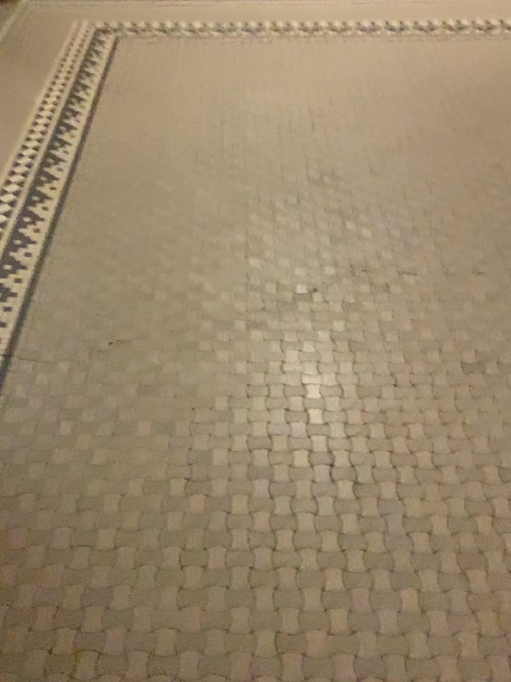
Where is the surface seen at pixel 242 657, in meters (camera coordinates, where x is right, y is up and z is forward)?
(-0.02, -0.48, 1.38)

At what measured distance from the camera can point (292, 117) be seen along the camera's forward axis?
301cm

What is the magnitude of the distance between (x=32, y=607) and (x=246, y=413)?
1.93 feet

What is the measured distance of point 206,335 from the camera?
6.65 feet

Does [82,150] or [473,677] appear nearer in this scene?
[473,677]

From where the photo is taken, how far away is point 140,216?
2.45 metres

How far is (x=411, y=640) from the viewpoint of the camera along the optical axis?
1.41 metres

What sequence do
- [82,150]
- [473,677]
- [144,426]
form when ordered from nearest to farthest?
[473,677], [144,426], [82,150]

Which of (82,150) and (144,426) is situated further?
(82,150)

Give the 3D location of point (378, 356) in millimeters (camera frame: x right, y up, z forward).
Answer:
(275, -33, 1973)

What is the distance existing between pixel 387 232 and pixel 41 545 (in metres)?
1.31

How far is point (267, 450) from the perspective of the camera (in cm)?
173

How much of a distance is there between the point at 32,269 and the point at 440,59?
207 centimetres

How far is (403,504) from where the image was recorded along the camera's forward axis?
64.2 inches

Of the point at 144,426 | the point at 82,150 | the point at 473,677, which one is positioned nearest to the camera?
the point at 473,677

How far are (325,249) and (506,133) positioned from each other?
3.25ft

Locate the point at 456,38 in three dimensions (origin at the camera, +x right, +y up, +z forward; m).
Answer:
(0.87, 1.30, 3.72)

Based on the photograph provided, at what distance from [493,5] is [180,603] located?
11.6 ft

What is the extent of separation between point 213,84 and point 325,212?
3.38ft

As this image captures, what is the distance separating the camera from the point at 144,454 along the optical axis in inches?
67.5

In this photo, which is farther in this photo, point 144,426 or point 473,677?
point 144,426

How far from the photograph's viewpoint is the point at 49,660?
1365 millimetres

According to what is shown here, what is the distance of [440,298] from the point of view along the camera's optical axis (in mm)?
2155
